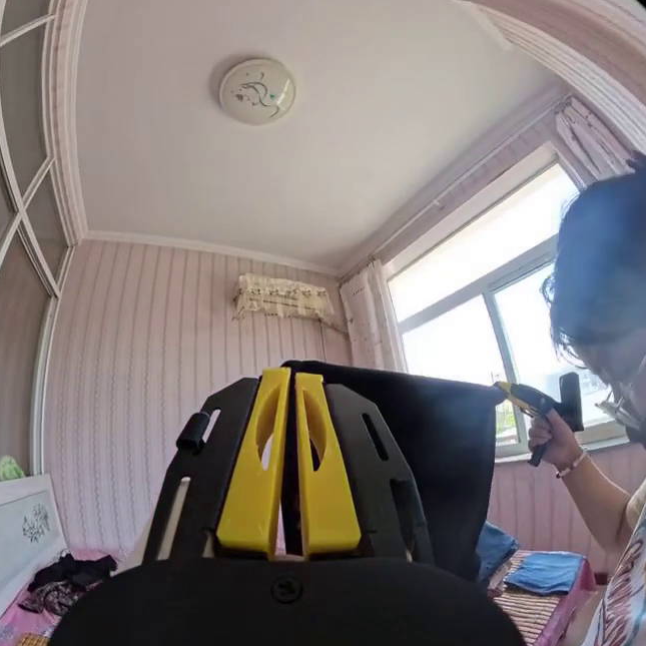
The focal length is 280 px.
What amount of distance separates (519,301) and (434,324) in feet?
3.20

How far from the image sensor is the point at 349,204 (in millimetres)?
2826

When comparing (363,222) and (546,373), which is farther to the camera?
(363,222)

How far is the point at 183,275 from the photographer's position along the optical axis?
2681 mm

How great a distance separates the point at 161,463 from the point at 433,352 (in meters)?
2.86

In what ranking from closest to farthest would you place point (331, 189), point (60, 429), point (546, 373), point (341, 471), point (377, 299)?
point (341, 471), point (60, 429), point (546, 373), point (331, 189), point (377, 299)

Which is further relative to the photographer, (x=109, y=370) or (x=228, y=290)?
(x=228, y=290)

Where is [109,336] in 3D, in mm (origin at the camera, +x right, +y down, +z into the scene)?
(-1877, 51, 2056)

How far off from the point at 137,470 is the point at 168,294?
1.65m

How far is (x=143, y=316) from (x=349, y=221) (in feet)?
7.60

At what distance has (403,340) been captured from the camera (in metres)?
3.29

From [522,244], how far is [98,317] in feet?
13.14

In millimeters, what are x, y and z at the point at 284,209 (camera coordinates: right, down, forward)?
(-359, -1134, 2710)

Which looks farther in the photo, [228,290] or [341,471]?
[228,290]

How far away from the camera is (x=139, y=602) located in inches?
1.12

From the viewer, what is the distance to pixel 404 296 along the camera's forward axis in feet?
11.49

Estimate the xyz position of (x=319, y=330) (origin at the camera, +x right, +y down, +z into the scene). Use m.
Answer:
(-0.034, 0.079, 3.318)

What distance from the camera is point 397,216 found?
3142 millimetres

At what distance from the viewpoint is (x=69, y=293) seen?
6.489 feet

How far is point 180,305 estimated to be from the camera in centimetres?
253.3

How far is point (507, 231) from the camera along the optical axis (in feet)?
8.21

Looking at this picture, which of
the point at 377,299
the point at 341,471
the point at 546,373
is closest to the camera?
the point at 341,471

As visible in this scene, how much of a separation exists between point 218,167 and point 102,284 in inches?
60.28
